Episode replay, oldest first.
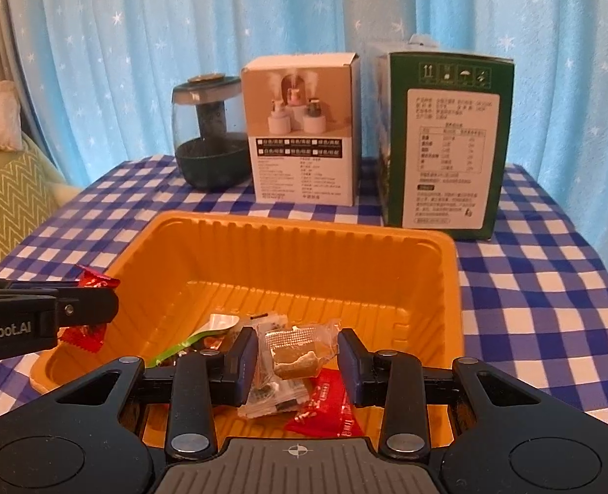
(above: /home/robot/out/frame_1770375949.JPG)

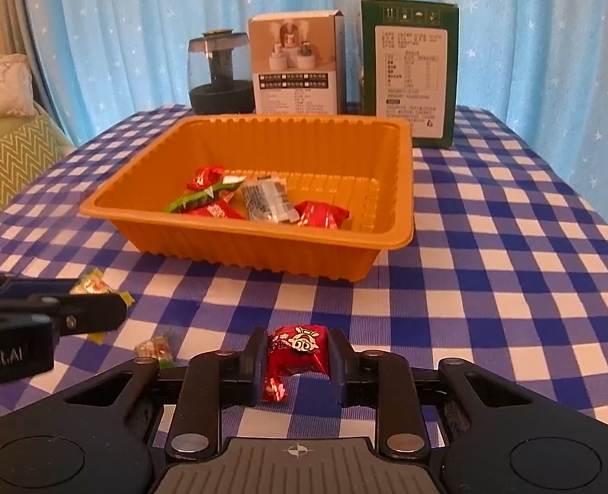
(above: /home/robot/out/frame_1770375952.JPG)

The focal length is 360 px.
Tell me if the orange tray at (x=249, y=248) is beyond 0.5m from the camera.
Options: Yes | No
No
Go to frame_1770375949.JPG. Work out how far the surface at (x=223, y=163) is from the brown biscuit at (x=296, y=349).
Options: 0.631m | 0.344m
0.344m
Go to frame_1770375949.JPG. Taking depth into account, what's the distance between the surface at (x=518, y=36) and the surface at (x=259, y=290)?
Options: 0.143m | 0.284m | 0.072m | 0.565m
0.565m
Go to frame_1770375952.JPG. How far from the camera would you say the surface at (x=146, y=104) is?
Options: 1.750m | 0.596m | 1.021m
1.021m
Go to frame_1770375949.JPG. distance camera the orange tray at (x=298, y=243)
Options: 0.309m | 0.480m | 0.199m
0.309m
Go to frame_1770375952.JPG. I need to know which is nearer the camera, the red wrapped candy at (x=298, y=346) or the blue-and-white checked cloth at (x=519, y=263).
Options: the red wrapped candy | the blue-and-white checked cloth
the red wrapped candy
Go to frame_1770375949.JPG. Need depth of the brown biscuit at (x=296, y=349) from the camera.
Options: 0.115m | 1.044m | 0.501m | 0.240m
0.240m
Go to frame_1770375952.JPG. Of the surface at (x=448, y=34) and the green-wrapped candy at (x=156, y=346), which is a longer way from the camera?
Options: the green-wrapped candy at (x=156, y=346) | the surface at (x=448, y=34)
the surface at (x=448, y=34)
